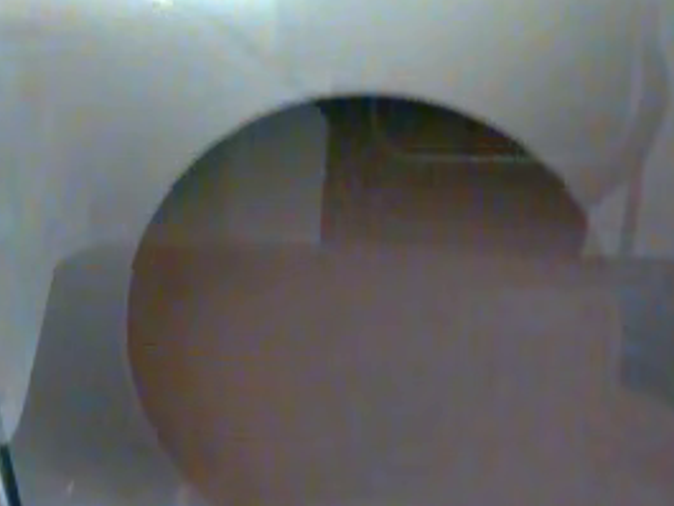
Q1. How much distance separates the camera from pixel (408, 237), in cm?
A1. About 7.9 cm

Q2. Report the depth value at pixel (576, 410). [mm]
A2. About 82 mm

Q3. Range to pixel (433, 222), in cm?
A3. About 7.8 cm

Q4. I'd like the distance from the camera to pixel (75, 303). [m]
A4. About 0.084 m

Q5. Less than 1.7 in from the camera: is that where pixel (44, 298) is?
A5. Nope

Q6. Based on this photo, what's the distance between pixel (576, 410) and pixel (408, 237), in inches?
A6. About 1.0 in

